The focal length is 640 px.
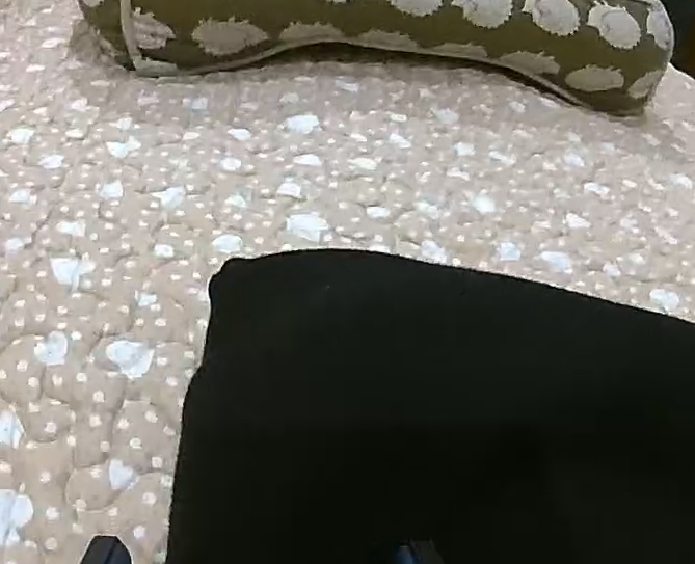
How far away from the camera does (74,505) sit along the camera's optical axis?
0.150 m

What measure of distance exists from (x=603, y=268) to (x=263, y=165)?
0.536 feet

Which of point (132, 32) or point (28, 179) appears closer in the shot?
point (28, 179)

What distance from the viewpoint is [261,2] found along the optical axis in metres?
0.336

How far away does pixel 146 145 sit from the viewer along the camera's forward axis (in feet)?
0.952

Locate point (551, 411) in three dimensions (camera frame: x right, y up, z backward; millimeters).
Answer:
(47, -28, -141)

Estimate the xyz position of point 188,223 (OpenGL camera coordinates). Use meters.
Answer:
(-0.062, 0.024, -0.249)

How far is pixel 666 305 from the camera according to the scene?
277 millimetres

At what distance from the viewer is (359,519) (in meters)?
0.118

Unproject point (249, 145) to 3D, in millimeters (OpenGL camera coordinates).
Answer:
(-45, 67, -304)

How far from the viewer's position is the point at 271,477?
123 millimetres

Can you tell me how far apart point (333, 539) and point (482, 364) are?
0.176 feet

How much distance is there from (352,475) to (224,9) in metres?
0.291

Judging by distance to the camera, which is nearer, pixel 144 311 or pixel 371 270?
pixel 371 270

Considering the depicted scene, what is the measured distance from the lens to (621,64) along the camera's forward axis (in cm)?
41.0

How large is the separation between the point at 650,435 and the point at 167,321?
14.9cm

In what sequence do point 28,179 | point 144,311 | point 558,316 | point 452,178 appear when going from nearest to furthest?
1. point 558,316
2. point 144,311
3. point 28,179
4. point 452,178

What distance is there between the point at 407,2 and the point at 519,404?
298mm

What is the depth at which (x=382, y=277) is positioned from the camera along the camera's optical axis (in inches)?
6.40

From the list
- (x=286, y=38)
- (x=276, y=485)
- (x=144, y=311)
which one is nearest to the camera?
(x=276, y=485)

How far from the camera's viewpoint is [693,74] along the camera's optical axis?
2912 millimetres

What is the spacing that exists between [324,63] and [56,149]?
184mm

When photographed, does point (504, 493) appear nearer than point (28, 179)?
Yes
